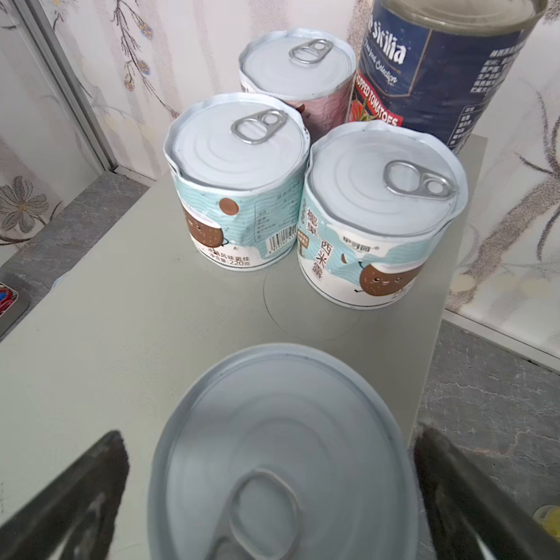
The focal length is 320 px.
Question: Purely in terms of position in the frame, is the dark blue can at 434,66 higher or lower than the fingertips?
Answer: Higher.

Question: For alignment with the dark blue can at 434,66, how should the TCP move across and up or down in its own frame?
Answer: 7.3 cm right, then 9.9 cm up.

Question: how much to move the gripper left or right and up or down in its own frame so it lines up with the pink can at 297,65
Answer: 2.0 cm right, then 10.5 cm up.

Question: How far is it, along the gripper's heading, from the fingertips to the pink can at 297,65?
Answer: 17.1 cm.

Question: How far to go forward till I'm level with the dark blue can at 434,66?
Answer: 9.8 cm.

